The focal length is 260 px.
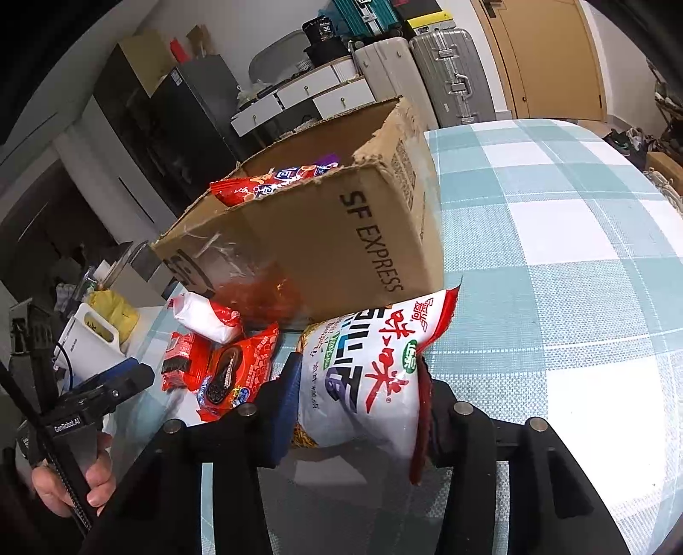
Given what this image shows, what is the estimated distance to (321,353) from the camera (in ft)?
0.356

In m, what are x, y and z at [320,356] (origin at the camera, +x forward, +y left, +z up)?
(0.107, 0.014, -0.025)

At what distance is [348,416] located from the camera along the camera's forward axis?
92 mm

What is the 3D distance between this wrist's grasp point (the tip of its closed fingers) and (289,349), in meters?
0.072

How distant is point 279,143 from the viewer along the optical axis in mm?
225

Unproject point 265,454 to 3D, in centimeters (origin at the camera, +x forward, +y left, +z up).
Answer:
(6.3, 2.5, -4.6)

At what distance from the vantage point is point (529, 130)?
263mm

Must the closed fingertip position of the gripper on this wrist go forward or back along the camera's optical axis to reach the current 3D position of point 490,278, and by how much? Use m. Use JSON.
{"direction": "forward", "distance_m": 0.022}

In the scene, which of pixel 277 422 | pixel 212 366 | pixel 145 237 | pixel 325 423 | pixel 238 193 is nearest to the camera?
pixel 277 422

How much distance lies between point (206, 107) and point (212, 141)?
0.962 feet

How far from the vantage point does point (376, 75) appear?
1068 millimetres

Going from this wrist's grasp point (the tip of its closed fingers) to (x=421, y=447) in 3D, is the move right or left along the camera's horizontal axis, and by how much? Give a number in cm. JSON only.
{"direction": "right", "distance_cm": 2.1}

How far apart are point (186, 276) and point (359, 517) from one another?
0.199 metres

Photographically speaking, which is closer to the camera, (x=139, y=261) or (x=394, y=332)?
(x=394, y=332)

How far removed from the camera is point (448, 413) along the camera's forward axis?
0.251 feet

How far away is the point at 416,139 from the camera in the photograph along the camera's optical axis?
15.1 centimetres

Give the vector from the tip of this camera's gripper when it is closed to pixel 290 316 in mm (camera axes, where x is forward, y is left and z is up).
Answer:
(38, 42, 23)

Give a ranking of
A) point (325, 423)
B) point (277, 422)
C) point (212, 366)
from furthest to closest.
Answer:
1. point (212, 366)
2. point (325, 423)
3. point (277, 422)

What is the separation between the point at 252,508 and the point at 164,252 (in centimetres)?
18.6

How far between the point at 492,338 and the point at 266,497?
0.159 meters

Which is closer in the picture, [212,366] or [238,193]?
[238,193]

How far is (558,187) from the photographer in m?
0.172

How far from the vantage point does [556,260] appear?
5.30 inches

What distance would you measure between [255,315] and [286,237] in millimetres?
97

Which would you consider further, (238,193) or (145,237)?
(145,237)

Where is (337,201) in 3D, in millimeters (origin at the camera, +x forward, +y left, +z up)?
(86, 5, 33)

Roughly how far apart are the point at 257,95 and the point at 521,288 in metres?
1.908
